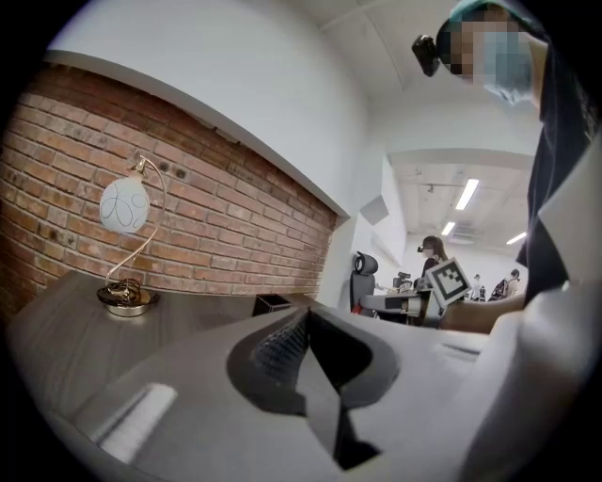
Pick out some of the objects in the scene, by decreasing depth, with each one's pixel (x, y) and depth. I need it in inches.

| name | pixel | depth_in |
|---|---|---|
| black office chair | [362, 280] | 38.3 |
| black box | [264, 304] | 15.7 |

